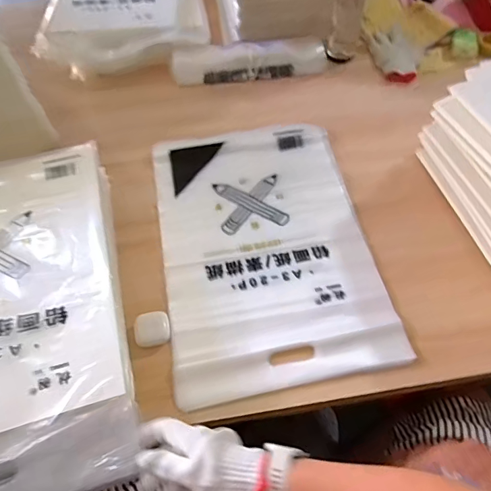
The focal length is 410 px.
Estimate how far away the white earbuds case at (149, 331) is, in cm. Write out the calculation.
Endpoints: (151, 311), (151, 347)
Physical span: about 5.1 cm
Span in the image = 347 - 311 = 36 px
Distance from the camera = focal length * physical span / span in the image = 410 * 5.1 / 36 = 58.1 cm
